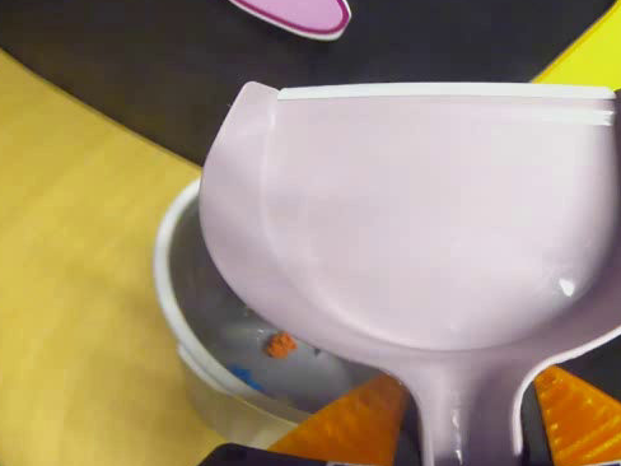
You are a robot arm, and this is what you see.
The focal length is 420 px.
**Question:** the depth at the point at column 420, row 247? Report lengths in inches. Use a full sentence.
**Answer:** The range from the camera to the point at column 420, row 247 is 6.5 inches.

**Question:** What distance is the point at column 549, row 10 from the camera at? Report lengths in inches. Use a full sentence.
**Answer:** In camera coordinates, the point at column 549, row 10 has a depth of 10.0 inches.

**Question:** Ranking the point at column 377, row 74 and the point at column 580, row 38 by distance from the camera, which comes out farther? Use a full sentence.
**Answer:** In this photo, of the point at column 377, row 74 and the point at column 580, row 38, the more distant one is the point at column 377, row 74.

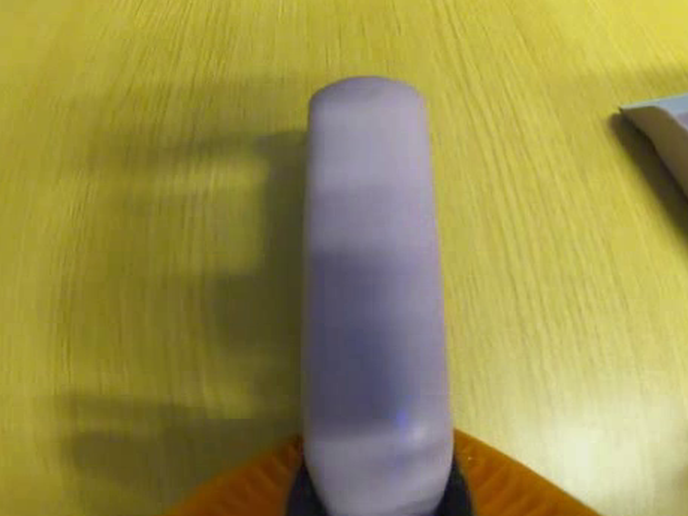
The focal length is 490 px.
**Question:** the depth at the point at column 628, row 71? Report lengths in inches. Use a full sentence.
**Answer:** The range from the camera to the point at column 628, row 71 is 7.8 inches.

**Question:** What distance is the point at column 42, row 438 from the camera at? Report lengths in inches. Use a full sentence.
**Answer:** In camera coordinates, the point at column 42, row 438 has a depth of 5.9 inches.

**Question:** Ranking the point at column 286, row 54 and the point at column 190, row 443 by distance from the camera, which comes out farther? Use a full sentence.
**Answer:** In this photo, of the point at column 286, row 54 and the point at column 190, row 443, the more distant one is the point at column 286, row 54.

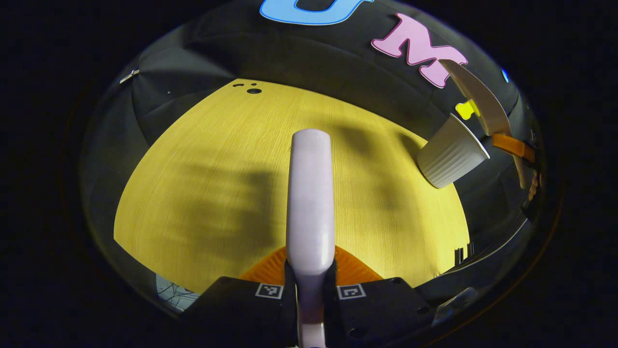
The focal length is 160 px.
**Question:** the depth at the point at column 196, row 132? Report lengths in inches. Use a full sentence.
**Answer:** The range from the camera to the point at column 196, row 132 is 10.1 inches.

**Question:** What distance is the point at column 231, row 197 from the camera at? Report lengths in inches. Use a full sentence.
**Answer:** In camera coordinates, the point at column 231, row 197 has a depth of 8.3 inches.

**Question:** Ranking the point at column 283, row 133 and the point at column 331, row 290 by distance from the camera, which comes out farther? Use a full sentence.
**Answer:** In this photo, of the point at column 283, row 133 and the point at column 331, row 290, the more distant one is the point at column 283, row 133.

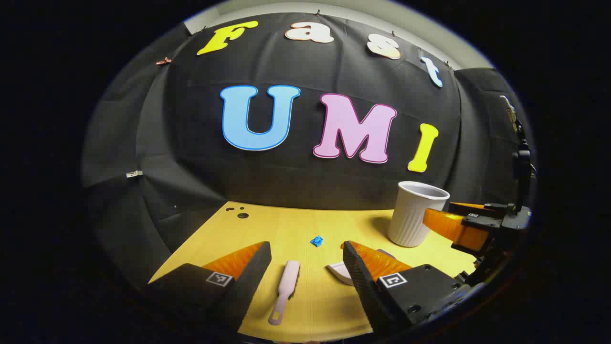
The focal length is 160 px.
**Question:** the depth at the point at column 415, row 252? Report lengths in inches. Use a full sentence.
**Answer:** The range from the camera to the point at column 415, row 252 is 15.1 inches.

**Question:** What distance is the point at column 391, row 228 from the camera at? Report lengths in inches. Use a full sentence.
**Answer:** In camera coordinates, the point at column 391, row 228 has a depth of 19.7 inches.

